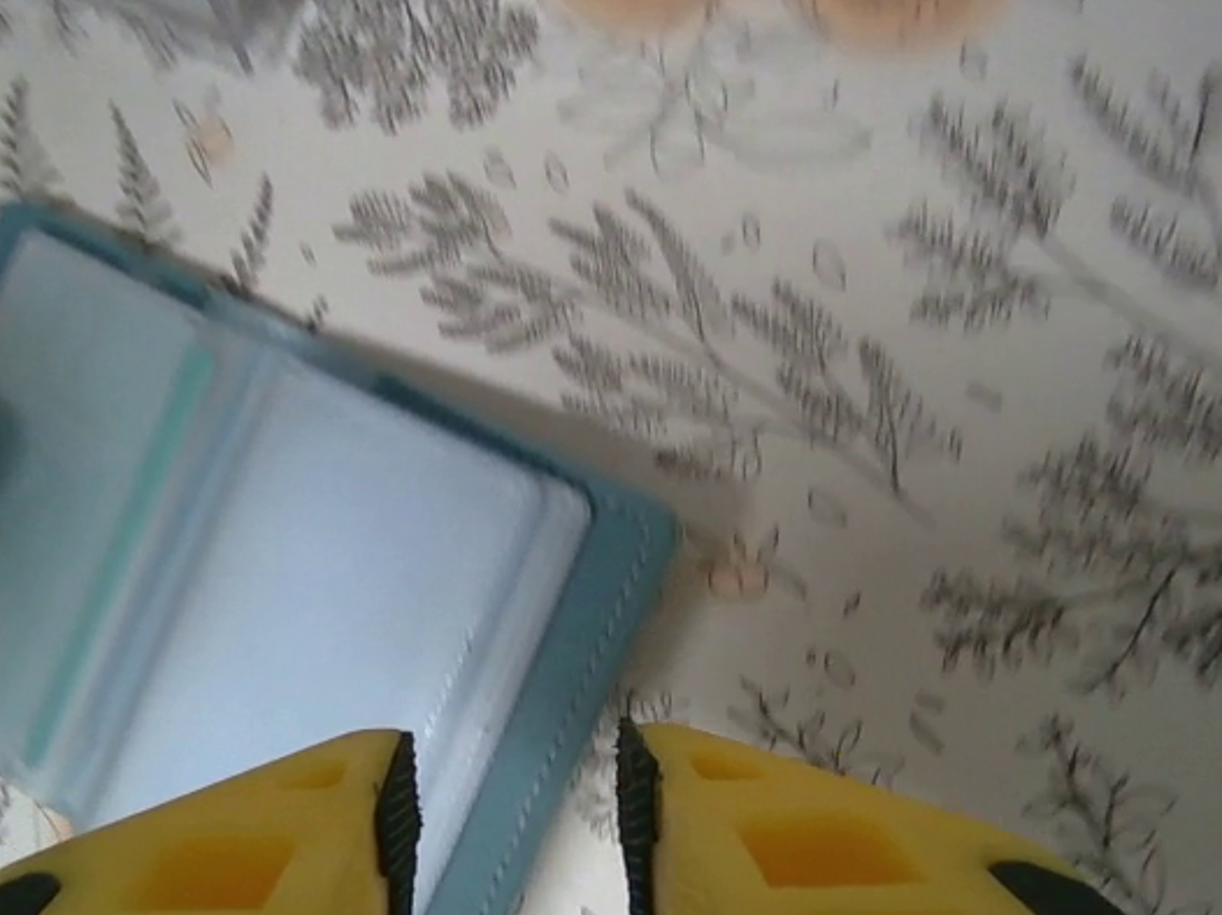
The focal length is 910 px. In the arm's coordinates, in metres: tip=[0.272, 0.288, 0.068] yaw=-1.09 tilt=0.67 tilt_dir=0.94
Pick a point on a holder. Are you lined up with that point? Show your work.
Holder: pixel (224, 565)
Going straight down, the gripper lands at: (616, 701)
Error right in the picture ≈ -0.067 m
Error up in the picture ≈ 0.021 m
Picture right, in the arm's axes = (cos(yaw), sin(yaw)) = (cos(-1.09), sin(-1.09)) = (0.462, -0.887)
Picture up, in the arm's axes = (-sin(yaw), cos(yaw)) = (0.887, 0.462)
Move = error right · picture right + error up · picture up = -0.067 · (0.462, -0.887) + 0.021 · (0.887, 0.462) = (-0.012, 0.069) m
Target = tip + move = (0.272, 0.288) + (-0.012, 0.069) = (0.260, 0.357) m
Distance to move = √((-0.012)² + 0.069²) = 0.070 m
Lined up (within 0.02 m)? 0.070 ≥ 0.02, so no
